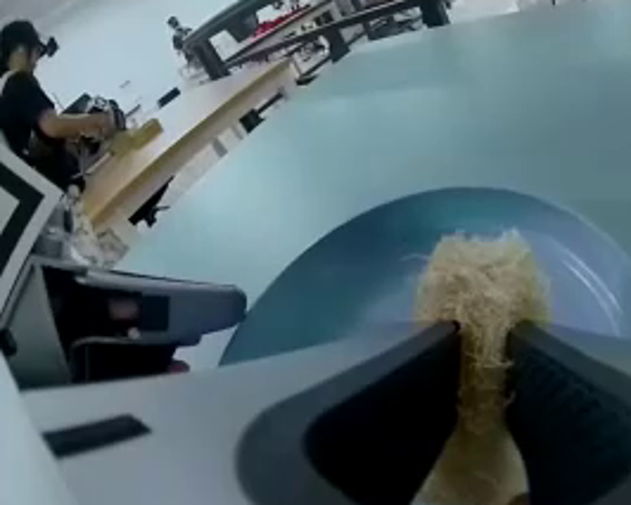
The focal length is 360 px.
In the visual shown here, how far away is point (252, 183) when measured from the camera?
52.0 centimetres

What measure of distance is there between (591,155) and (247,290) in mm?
318

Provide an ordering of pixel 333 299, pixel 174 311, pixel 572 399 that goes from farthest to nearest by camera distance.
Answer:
1. pixel 333 299
2. pixel 174 311
3. pixel 572 399

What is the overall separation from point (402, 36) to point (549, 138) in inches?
22.99

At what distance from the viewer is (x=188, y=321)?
226 mm

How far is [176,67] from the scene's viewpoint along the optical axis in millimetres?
5549

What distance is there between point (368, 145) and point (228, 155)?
1.128 feet

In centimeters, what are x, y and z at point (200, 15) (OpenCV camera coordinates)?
(-218.4, -358.5, 536.5)

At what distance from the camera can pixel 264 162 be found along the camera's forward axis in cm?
55.2

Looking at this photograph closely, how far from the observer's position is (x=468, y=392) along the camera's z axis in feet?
0.349

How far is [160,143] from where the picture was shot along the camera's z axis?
119.5 cm

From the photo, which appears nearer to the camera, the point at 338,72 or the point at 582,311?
the point at 582,311

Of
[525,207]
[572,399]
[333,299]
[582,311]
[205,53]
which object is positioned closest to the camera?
[572,399]

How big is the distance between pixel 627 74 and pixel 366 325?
0.331m

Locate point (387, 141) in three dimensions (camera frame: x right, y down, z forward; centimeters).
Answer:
(7.6, -12.4, 39.1)

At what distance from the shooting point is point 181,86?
563.9 centimetres

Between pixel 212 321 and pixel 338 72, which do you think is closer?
pixel 212 321

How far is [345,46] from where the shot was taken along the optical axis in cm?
271.1

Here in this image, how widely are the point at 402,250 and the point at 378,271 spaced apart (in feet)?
0.072

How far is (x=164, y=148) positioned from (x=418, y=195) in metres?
1.047

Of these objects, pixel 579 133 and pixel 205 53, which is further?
pixel 205 53

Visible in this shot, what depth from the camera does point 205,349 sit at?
1.108ft

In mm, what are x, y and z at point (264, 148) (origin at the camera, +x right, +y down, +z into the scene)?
(-88, -162, 596)
